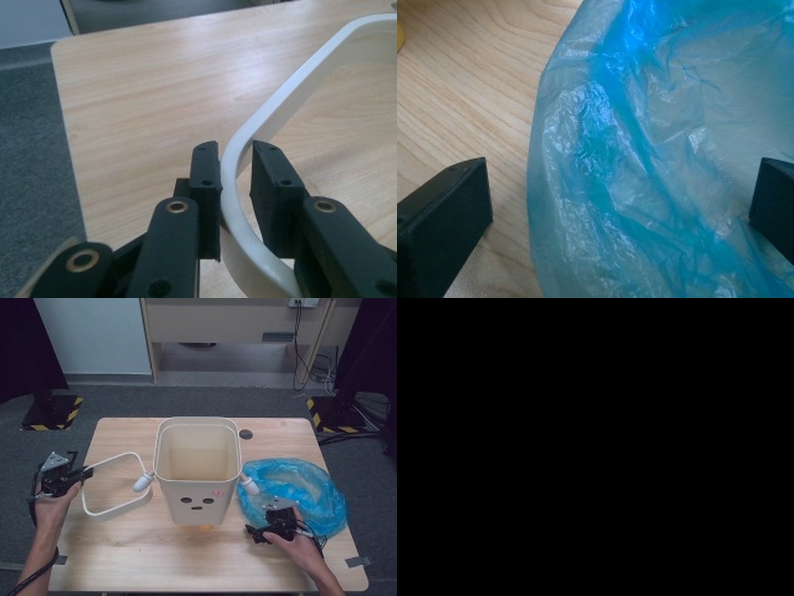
[INFO] point <14, 41> rearward offset from point <357, 217>: 1.02 m
[INFO] camera range to point <271, 46>: 0.34 m
[INFO] point <289, 194> camera distance: 0.07 m
